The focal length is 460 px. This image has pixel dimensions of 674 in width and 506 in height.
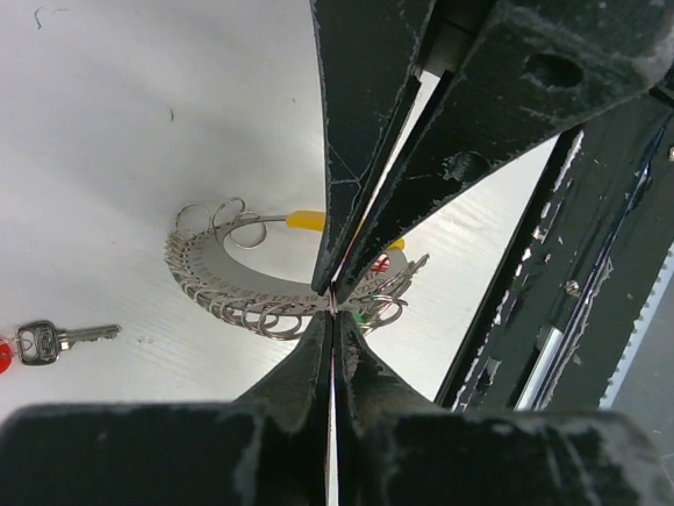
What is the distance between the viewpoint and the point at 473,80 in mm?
68

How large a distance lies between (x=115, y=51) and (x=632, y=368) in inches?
16.16

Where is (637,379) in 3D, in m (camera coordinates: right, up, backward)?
(0.233, -0.098, -0.346)

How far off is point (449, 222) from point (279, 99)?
13.2 centimetres

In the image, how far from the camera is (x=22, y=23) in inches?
9.07

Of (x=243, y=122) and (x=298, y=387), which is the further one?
(x=243, y=122)

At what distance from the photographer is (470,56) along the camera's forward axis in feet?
0.213

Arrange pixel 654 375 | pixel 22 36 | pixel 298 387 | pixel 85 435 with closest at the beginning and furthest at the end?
pixel 85 435 → pixel 298 387 → pixel 22 36 → pixel 654 375

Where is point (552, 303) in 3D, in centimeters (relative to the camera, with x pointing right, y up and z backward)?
(15.5, -3.6, -32.3)

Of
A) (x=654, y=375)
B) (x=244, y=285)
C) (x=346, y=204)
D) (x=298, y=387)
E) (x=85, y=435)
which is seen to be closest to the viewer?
(x=85, y=435)

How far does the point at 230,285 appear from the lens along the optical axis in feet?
0.604

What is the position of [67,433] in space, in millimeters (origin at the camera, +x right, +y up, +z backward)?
(-19, -13, -32)

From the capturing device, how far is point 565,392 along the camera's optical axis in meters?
0.330

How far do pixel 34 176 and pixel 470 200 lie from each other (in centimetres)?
25.6

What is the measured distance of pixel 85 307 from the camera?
0.251m

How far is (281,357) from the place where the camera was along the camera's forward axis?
0.921 ft

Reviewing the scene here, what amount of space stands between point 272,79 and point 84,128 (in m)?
0.106

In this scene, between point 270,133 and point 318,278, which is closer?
point 318,278

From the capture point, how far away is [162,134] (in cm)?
25.1

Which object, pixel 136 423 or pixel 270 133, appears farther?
pixel 270 133

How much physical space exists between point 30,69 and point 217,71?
3.70 inches

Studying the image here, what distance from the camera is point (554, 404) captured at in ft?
1.079

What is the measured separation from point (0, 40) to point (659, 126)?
419 mm
